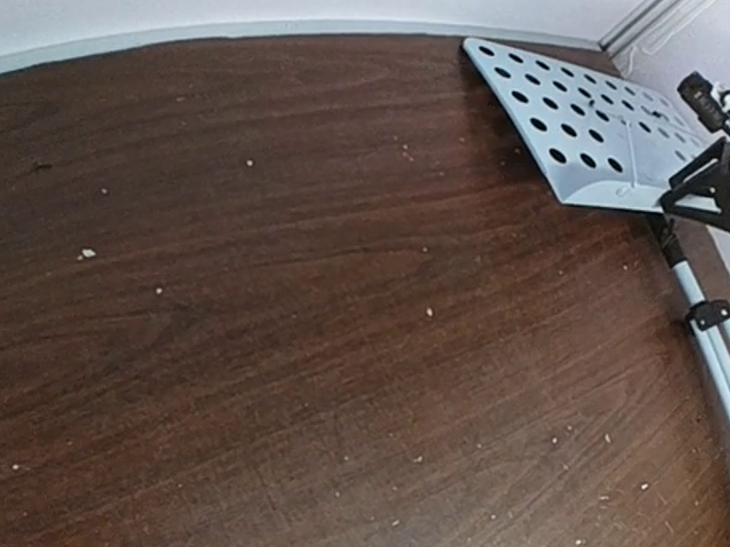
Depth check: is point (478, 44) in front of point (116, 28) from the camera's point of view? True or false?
False

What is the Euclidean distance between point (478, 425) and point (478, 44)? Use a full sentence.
The Euclidean distance from point (478, 425) to point (478, 44) measures 42.0 centimeters.

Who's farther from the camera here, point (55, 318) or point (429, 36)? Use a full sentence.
Measured from the camera, the farther of point (55, 318) and point (429, 36) is point (429, 36).

